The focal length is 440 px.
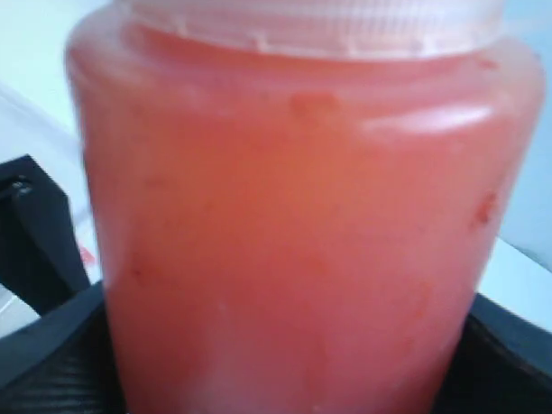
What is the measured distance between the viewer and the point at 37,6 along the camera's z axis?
423mm

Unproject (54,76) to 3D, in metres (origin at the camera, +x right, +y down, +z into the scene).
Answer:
(-0.195, -0.115, 0.387)

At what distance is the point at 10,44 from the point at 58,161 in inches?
5.23

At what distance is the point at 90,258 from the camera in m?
0.316

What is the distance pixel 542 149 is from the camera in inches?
16.75

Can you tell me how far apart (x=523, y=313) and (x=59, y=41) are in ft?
1.743

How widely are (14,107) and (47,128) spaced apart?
30mm

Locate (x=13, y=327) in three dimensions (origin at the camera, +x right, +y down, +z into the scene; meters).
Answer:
(-0.161, 0.074, 0.277)

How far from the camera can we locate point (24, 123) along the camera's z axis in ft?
1.144

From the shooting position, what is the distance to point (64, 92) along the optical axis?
38.2 cm

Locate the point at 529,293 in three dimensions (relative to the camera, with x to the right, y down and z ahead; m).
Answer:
(0.270, 0.092, 0.488)

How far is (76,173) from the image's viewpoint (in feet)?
1.126

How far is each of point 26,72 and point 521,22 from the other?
415 mm

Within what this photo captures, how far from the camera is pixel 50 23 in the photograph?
418mm

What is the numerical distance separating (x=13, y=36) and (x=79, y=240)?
0.214 m

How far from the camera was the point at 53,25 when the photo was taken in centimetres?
41.9

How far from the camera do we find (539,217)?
1.555 ft
